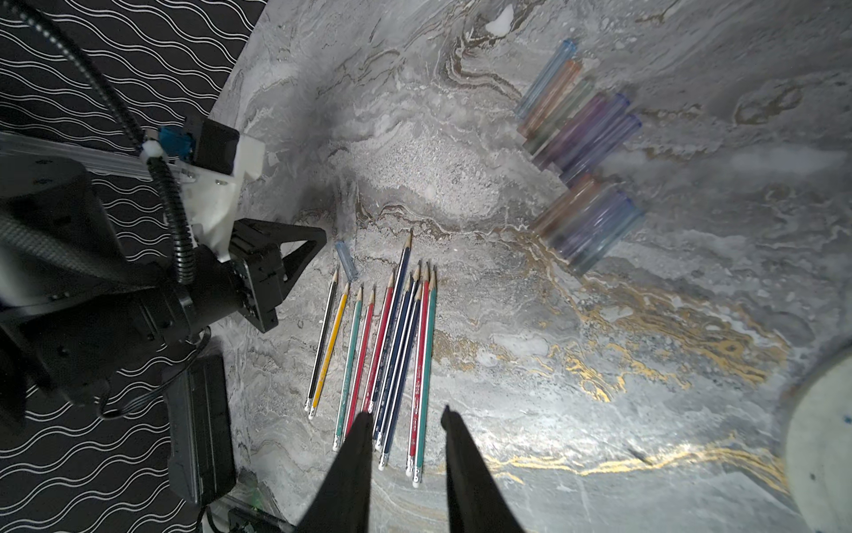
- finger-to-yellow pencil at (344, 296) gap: 253 mm
